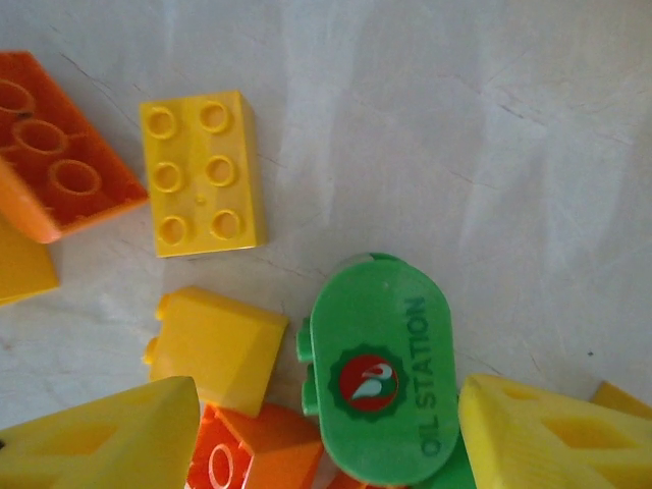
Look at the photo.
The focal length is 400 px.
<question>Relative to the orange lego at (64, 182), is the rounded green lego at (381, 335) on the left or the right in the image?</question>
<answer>right</answer>
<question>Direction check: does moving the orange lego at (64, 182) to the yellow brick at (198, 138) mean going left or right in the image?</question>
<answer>right</answer>
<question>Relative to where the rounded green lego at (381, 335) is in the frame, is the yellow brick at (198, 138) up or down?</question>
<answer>up</answer>
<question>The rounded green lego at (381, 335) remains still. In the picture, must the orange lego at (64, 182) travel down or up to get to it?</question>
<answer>down</answer>
